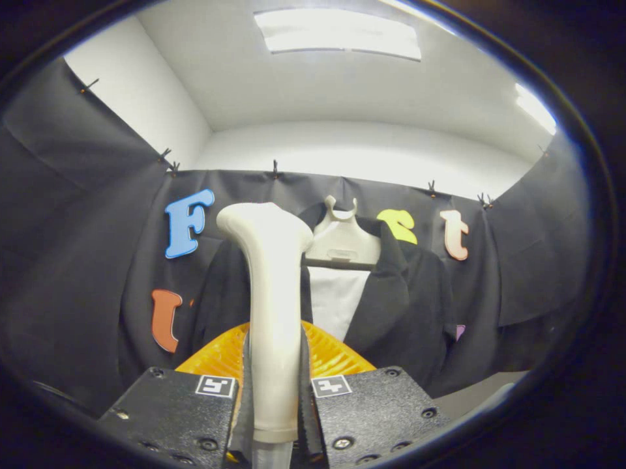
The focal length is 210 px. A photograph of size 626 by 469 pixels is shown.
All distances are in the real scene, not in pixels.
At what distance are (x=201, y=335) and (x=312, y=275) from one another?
0.18 m

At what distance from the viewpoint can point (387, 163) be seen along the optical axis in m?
1.33

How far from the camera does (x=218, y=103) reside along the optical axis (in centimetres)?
157.9

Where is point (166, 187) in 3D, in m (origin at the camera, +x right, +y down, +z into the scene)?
(-0.793, -0.311, 0.955)

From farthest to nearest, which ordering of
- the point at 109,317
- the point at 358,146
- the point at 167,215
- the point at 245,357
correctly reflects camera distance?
1. the point at 358,146
2. the point at 167,215
3. the point at 109,317
4. the point at 245,357

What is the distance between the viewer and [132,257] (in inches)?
26.97

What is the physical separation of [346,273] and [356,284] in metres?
0.02

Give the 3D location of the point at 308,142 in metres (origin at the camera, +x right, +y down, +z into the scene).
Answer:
(-0.014, -0.834, 1.548)

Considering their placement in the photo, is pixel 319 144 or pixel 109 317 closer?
pixel 109 317

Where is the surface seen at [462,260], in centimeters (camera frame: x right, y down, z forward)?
(66.8, 12.0, 77.2)

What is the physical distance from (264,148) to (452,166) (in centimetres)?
149.7

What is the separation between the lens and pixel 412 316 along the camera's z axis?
256mm

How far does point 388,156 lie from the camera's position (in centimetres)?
136.7

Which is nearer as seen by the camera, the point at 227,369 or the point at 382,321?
the point at 227,369

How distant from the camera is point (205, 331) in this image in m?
0.23

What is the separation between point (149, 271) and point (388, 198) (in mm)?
1128

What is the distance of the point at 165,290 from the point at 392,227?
3.201ft

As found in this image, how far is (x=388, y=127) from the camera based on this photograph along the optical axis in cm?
158.5

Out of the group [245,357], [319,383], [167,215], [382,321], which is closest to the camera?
[319,383]

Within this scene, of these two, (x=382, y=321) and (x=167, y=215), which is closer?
(x=382, y=321)

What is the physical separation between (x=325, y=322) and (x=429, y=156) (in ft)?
5.38

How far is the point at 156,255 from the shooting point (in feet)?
2.45

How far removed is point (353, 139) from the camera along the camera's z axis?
1514 mm
